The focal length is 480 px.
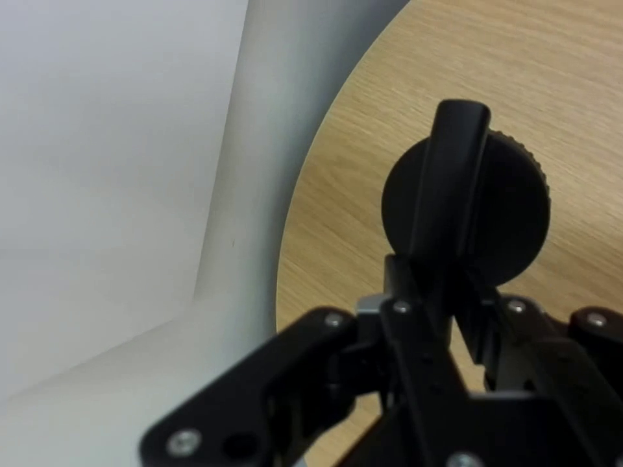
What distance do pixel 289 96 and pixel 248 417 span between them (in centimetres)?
37.3

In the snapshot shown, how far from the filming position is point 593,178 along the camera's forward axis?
33.8 centimetres

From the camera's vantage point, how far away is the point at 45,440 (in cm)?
32.6

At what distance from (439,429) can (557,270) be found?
1.093 ft

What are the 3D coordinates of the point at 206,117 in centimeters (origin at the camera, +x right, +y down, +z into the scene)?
(-7.1, -7.8, 32.8)

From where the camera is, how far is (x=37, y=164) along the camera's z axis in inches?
9.32

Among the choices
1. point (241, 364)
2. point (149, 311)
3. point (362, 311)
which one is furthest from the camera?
point (149, 311)

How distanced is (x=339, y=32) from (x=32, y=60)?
286 millimetres

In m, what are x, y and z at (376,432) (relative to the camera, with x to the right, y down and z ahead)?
(0.012, 0.037, 0.087)

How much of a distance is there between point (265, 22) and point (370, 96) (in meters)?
0.103

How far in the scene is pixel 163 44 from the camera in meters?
0.279

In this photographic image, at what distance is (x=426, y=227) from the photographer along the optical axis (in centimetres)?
15.7

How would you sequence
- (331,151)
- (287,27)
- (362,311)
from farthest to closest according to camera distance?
1. (331,151)
2. (287,27)
3. (362,311)

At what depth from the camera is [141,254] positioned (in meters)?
0.317

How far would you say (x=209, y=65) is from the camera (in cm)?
31.6

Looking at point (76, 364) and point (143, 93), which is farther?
point (76, 364)

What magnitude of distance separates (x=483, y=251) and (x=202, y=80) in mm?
219

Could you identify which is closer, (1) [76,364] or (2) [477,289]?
(2) [477,289]

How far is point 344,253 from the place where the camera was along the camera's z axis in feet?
1.458

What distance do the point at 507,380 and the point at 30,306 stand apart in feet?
0.804

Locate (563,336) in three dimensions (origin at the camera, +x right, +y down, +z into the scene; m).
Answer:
(0.062, 0.025, 0.113)

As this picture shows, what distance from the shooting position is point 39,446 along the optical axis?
1.055 feet

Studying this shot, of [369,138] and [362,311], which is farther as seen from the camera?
[369,138]
